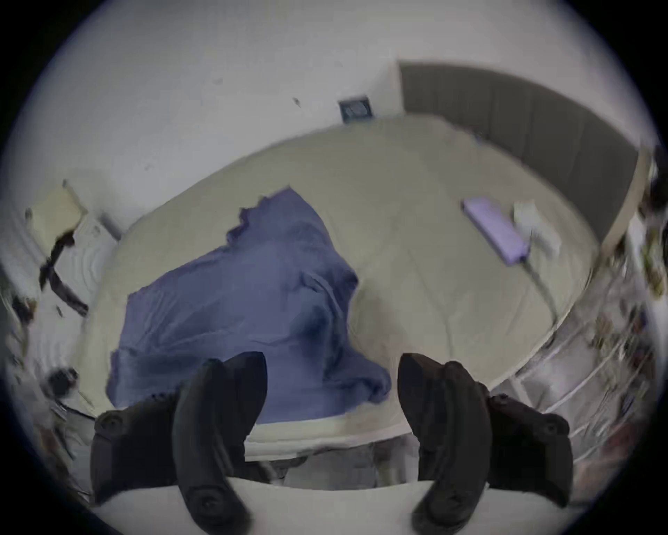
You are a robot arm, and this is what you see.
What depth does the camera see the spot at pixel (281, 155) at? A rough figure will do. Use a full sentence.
The camera sees the spot at pixel (281, 155) at a depth of 728 mm.

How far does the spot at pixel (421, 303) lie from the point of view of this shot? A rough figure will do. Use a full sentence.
The z-distance from the camera to the spot at pixel (421, 303) is 270 mm.

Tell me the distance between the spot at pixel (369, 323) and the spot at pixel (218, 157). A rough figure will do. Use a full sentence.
The distance separating the spot at pixel (369, 323) and the spot at pixel (218, 157) is roughly 1177 mm.

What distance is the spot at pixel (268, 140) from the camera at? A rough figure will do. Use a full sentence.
Measured from the camera, the spot at pixel (268, 140) is 914 mm away.

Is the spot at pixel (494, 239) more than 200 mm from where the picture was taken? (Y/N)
Y

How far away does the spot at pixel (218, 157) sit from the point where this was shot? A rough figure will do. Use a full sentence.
The range from the camera to the spot at pixel (218, 157) is 888 mm.

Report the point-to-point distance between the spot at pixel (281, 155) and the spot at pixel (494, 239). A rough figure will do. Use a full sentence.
The actual distance between the spot at pixel (281, 155) and the spot at pixel (494, 239) is close to 801 mm.

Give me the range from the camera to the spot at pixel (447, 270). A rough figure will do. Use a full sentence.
Measured from the camera, the spot at pixel (447, 270) is 290 mm away.

